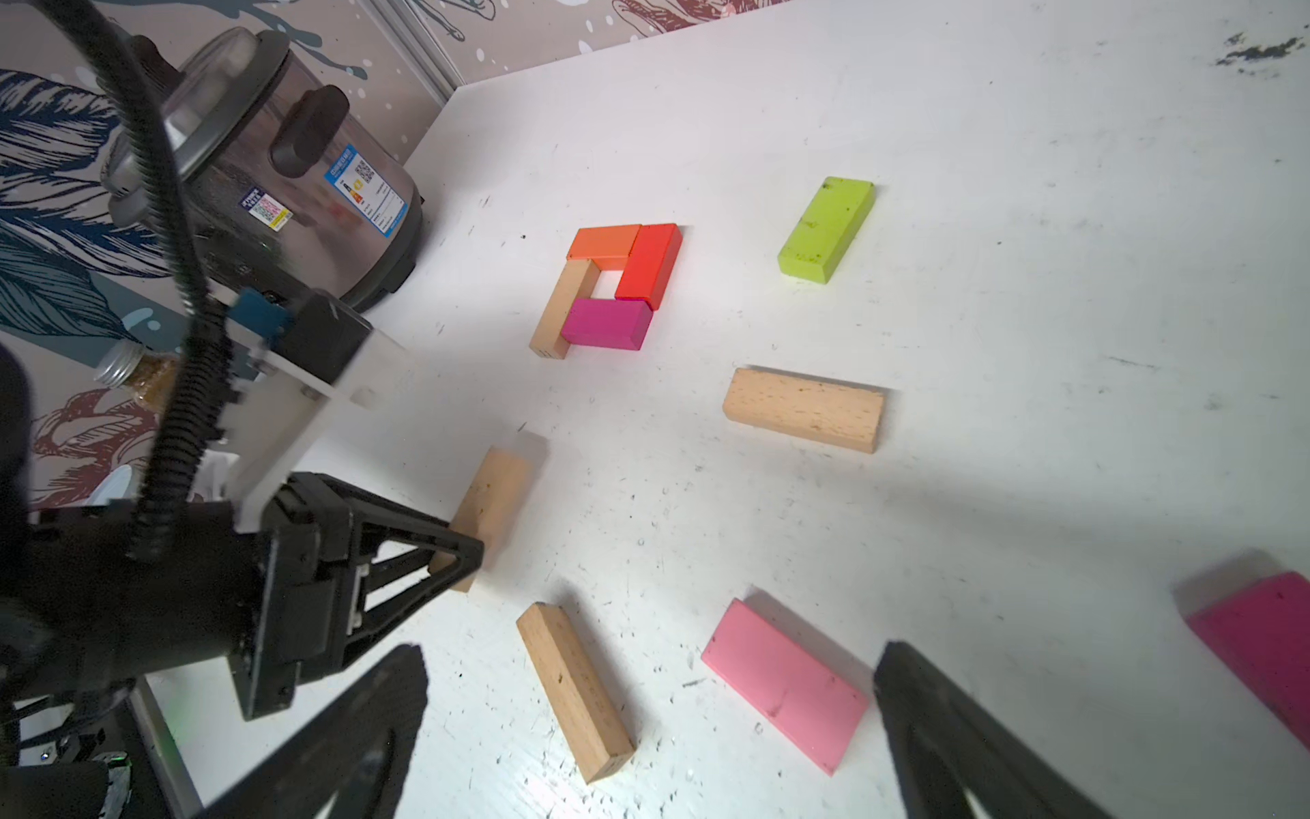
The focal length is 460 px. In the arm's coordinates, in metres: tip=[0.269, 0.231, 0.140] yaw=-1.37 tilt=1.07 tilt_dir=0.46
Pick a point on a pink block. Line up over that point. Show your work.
Pink block: pixel (802, 697)
Going straight down, the gripper lands at: (774, 688)
Offset right in the picture ≈ 0.011 m
Offset up in the picture ≈ -0.002 m
Picture right, in the arm's axes = (cos(yaw), sin(yaw)) = (cos(-1.37), sin(-1.37)) = (0.199, -0.980)
Picture up, in the arm's axes = (-sin(yaw), cos(yaw)) = (0.980, 0.199)
Move = offset right × picture right + offset up × picture up = 0.011 × (0.199, -0.980) + (-0.002) × (0.980, 0.199) = (0.000, -0.011) m
Target = tip + move = (0.269, 0.231) + (0.000, -0.011) = (0.269, 0.220) m
Distance to move = √(0.000² + (-0.011)²) = 0.011 m
Lined up to begin with (within 0.02 m)? 0.011 < 0.02, so yes
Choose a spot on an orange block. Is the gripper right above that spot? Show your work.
Orange block: pixel (602, 246)
Going straight down, the gripper lands at: (774, 688)
Offset right in the picture ≈ -0.092 m
Offset up in the picture ≈ 0.271 m
Picture right, in the arm's axes = (cos(yaw), sin(yaw)) = (cos(-1.37), sin(-1.37)) = (0.199, -0.980)
Picture up, in the arm's axes = (-sin(yaw), cos(yaw)) = (0.980, 0.199)
Move = offset right × picture right + offset up × picture up = -0.092 × (0.199, -0.980) + 0.271 × (0.980, 0.199) = (0.247, 0.144) m
Target = tip + move = (0.269, 0.231) + (0.247, 0.144) = (0.516, 0.375) m
Distance to move = √(0.247² + 0.144²) = 0.286 m
Lined up (within 0.02 m)? 0.286 ≥ 0.02, so no
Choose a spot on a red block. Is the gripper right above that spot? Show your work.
Red block: pixel (643, 282)
Going straight down, the gripper lands at: (774, 688)
Offset right in the picture ≈ -0.058 m
Offset up in the picture ≈ 0.223 m
Picture right, in the arm's axes = (cos(yaw), sin(yaw)) = (cos(-1.37), sin(-1.37)) = (0.199, -0.980)
Picture up, in the arm's axes = (-sin(yaw), cos(yaw)) = (0.980, 0.199)
Move = offset right × picture right + offset up × picture up = -0.058 × (0.199, -0.980) + 0.223 × (0.980, 0.199) = (0.207, 0.101) m
Target = tip + move = (0.269, 0.231) + (0.207, 0.101) = (0.476, 0.332) m
Distance to move = √(0.207² + 0.101²) = 0.230 m
Lined up (within 0.02 m)? 0.230 ≥ 0.02, so no
